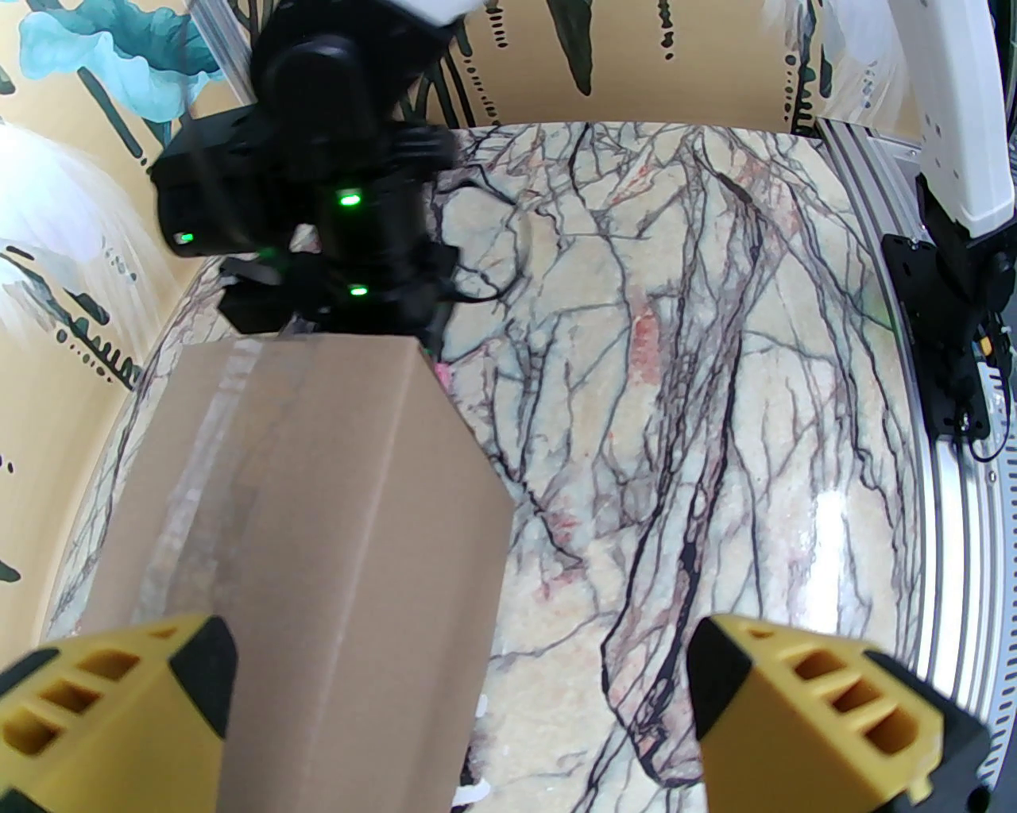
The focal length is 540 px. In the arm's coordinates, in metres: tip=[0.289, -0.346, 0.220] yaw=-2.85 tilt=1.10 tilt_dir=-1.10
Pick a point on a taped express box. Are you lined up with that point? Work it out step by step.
Taped express box: pixel (303, 492)
Going straight down, the gripper lands at: (560, 675)
Offset right in the image ≈ -0.058 m
Offset up in the image ≈ 0.052 m
Image right, in the arm's axes = (cos(yaw), sin(yaw)) = (cos(-2.85), sin(-2.85)) = (-0.958, -0.287)
Image up, in the arm's axes = (-sin(yaw), cos(yaw)) = (0.287, -0.958)
Move = offset right × image right + offset up × image up = -0.058 × (-0.958, -0.287) + 0.052 × (0.287, -0.958) = (0.070, -0.033) m
Goal = tip + move = (0.289, -0.346) + (0.070, -0.033) = (0.359, -0.379) m
Length of the move = √(0.070² + (-0.033)²) = 0.077 m
Lined up (within 0.02 m)? 0.077 ≥ 0.02, so no
